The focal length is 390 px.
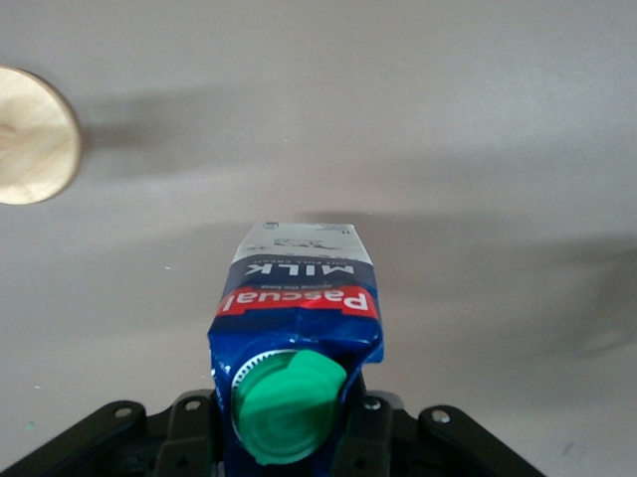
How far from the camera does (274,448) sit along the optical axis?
11.2cm

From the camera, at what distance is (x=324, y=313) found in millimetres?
123

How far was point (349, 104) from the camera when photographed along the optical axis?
362 mm

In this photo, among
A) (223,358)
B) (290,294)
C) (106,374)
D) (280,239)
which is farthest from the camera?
(106,374)

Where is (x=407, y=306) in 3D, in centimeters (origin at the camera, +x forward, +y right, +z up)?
(41.0, 9.1, -6.8)

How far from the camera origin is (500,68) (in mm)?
357

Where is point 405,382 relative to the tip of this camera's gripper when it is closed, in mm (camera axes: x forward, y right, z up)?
(266, 104, -94)

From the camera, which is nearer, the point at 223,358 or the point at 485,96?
the point at 223,358

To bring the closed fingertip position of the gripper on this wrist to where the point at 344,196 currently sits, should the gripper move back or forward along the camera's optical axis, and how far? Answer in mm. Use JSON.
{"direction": "forward", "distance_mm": 217}

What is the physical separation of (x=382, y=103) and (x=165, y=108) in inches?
8.02

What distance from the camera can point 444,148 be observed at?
0.373m

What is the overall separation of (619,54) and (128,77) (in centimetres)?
45.5

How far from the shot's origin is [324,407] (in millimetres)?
112

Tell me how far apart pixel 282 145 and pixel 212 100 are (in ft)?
0.249

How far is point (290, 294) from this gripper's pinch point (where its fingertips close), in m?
0.053

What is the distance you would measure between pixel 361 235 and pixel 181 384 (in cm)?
25.8

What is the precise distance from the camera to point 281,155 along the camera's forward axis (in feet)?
1.218

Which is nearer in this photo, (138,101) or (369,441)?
(369,441)

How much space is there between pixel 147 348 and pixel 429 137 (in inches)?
14.38

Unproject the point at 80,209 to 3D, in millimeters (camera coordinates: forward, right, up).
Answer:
(379, -239, 33)

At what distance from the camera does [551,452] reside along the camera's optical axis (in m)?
0.457

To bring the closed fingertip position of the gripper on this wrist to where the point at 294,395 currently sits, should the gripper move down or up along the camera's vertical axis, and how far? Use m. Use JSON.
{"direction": "up", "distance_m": 0.018}

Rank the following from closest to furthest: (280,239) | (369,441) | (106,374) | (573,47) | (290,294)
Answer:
(369,441) → (290,294) → (280,239) → (573,47) → (106,374)

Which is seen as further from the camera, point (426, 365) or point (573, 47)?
point (426, 365)

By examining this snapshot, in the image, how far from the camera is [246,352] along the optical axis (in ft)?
0.370

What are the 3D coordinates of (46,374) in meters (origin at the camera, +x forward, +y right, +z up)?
(0.419, -0.302, -0.144)

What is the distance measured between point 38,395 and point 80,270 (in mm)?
158
